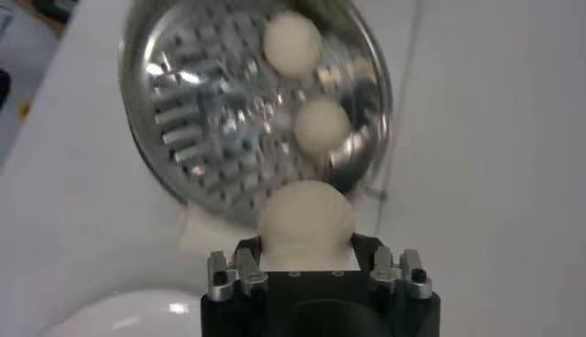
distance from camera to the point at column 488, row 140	477 millimetres.
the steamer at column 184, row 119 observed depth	340 millimetres.
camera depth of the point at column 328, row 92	398 millimetres.
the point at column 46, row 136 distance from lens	406 millimetres.
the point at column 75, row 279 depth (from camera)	404 millimetres.
